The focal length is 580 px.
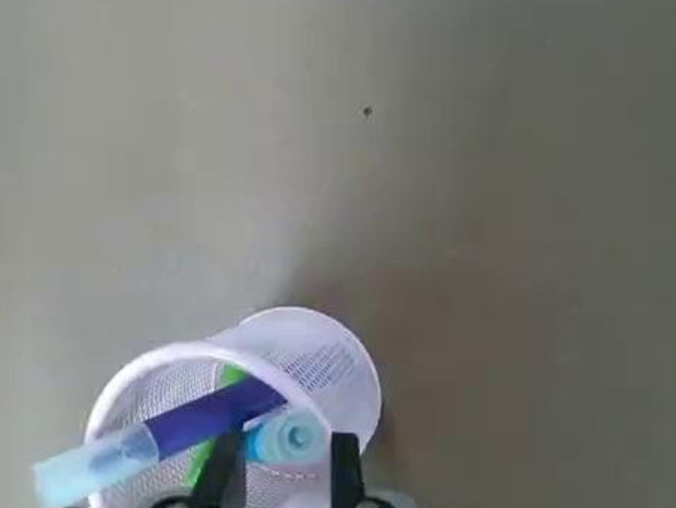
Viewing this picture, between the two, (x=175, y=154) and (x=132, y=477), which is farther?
(x=175, y=154)

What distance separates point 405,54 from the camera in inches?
9.72

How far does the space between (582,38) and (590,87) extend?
0.019 metres

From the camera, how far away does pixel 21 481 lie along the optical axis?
305 mm

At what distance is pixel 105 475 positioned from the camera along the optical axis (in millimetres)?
168

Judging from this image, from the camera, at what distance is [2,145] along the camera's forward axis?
0.957ft

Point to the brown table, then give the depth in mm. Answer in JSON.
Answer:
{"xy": [436, 133], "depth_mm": 247}

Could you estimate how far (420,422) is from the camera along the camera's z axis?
0.257 metres

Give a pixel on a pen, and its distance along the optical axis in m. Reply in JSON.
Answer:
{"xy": [288, 438], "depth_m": 0.170}

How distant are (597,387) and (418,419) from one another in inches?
2.98

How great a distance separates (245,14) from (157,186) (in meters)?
0.088

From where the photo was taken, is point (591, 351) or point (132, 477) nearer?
point (132, 477)

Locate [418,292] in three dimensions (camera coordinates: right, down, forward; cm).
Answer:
(3.5, 1.7, 25.3)

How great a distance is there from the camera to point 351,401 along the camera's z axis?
229 millimetres

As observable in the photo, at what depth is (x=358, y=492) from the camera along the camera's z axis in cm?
11.6

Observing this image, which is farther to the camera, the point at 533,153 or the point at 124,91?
the point at 124,91

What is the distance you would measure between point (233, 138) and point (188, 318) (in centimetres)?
8.8

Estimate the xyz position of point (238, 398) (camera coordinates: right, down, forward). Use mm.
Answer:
(-34, 49, 192)

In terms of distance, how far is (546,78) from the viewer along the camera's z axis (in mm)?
236
